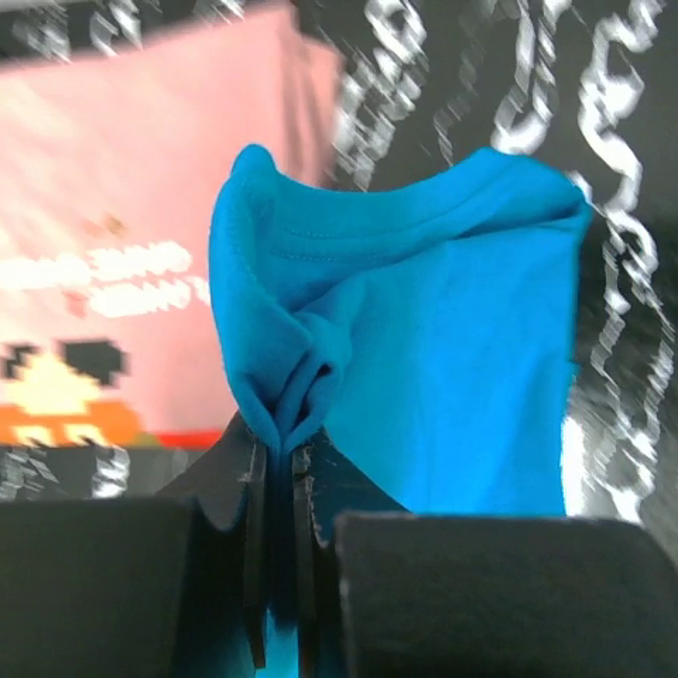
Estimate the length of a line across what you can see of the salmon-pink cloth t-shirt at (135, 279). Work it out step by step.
True size ≈ 21.9 cm
Edge pixels: (126, 53), (142, 443)
Apparent size = √((142 − 126)² + (443 − 53)²) = 390 px
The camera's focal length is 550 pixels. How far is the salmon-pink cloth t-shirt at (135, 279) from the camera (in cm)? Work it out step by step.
Depth = focal length × true size / apparent size = 550 × 21.9 / 390 = 30.9 cm
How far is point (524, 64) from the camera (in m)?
0.267
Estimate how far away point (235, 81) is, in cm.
28.5
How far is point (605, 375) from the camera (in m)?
0.264
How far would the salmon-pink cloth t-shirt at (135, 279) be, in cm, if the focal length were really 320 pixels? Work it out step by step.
Depth = focal length × true size / apparent size = 320 × 21.9 / 390 = 18.0 cm
